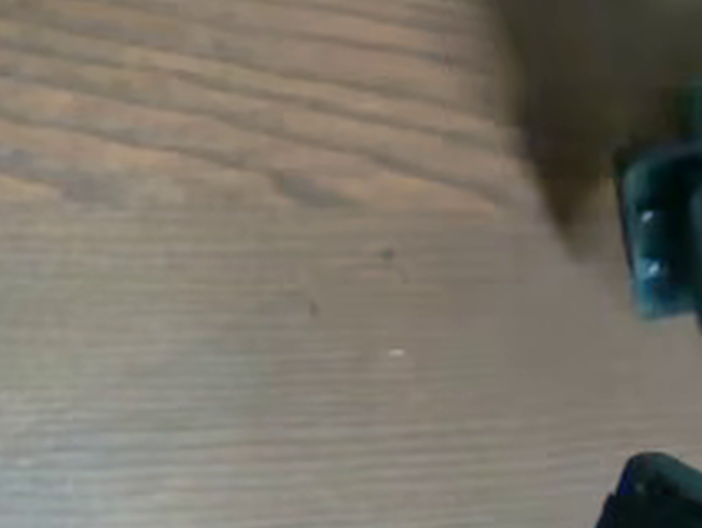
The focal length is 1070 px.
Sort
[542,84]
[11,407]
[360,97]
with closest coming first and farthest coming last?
1. [11,407]
2. [360,97]
3. [542,84]

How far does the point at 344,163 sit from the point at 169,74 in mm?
76

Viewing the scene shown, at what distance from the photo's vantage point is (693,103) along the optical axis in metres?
0.50

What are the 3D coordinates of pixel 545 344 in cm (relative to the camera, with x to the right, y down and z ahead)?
(7.1, 3.0, 45.2)

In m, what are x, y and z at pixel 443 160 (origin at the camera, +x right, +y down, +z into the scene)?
(0.033, -0.041, 0.431)

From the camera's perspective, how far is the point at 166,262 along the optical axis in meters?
0.36

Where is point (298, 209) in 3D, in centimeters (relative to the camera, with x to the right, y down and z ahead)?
(-2.0, -2.0, 39.4)

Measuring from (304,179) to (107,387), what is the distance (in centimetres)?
10.6

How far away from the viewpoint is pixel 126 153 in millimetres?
357

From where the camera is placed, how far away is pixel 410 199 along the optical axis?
1.384 feet

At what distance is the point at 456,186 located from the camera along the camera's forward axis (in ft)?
1.43

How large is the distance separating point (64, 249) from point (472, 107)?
0.590 feet

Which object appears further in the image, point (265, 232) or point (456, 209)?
point (456, 209)

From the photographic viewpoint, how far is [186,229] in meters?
0.37

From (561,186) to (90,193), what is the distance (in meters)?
0.20

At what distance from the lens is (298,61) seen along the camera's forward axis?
1.306 ft

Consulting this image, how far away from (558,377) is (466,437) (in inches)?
1.96

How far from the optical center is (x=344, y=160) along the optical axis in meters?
0.41

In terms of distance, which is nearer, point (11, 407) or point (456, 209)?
point (11, 407)

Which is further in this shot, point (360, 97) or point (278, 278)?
point (360, 97)

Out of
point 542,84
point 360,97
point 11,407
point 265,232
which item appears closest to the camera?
point 11,407

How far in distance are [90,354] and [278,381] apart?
2.77 inches

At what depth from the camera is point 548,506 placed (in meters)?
0.45
